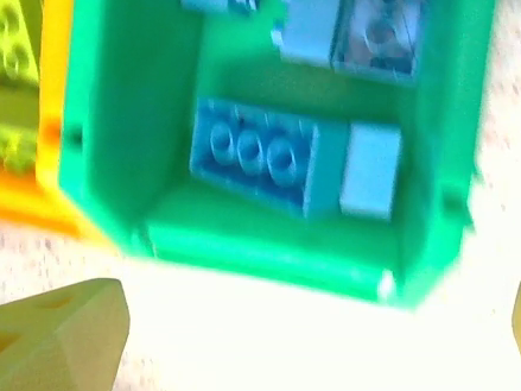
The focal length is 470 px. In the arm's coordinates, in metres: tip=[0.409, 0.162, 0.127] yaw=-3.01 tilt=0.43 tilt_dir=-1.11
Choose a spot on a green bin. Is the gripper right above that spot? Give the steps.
Green bin: at (108, 76)
Going straight down, the gripper lands at: (350, 207)
Offset right in the image ≈ -0.071 m
Offset up in the image ≈ 0.048 m
Image right, in the arm's axes = (cos(yaw), sin(yaw)) = (cos(-3.01), sin(-3.01)) = (-0.991, -0.131)
Image up, in the arm's axes = (-sin(yaw), cos(yaw)) = (0.131, -0.991)
Move = offset right × image right + offset up × image up = -0.071 × (-0.991, -0.131) + 0.048 × (0.131, -0.991) = (0.077, -0.038) m
New position = tip + move = (0.409, 0.162) + (0.077, -0.038) = (0.486, 0.124) m
Distance to move = √(0.077² + (-0.038)²) = 0.086 m
Lined up (within 0.02 m)? 0.086 ≥ 0.02, so no
